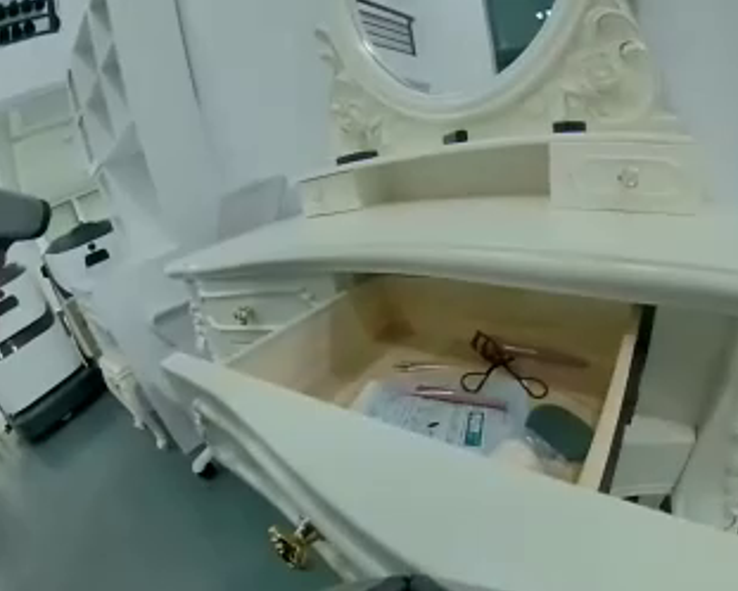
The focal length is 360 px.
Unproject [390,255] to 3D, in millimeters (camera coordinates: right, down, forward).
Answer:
(20, -39, 351)

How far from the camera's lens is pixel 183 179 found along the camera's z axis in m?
1.299

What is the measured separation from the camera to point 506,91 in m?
0.584

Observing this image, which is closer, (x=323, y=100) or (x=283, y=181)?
(x=323, y=100)

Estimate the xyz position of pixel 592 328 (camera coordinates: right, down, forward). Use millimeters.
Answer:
(219, 23, 316)

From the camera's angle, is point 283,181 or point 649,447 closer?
point 649,447

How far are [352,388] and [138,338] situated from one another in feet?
3.778

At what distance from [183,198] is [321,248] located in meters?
1.122

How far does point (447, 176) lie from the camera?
0.679m

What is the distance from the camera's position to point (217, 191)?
138.0cm

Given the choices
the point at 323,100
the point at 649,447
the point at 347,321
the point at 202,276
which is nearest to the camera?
the point at 649,447

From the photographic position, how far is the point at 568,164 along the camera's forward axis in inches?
14.97

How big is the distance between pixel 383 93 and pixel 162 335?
42.16 inches

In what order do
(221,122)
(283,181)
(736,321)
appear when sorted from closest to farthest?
(736,321) < (283,181) < (221,122)

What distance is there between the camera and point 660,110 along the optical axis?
0.442 meters

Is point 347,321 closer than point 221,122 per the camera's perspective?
Yes

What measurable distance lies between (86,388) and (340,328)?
255.7cm

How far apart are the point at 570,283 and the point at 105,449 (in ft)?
6.927

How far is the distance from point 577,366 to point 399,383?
7.19 inches

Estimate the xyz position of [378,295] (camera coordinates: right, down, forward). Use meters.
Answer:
(0.012, 0.000, 0.467)

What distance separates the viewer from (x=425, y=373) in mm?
363

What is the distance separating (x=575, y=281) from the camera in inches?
8.87

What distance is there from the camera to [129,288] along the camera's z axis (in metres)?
1.185
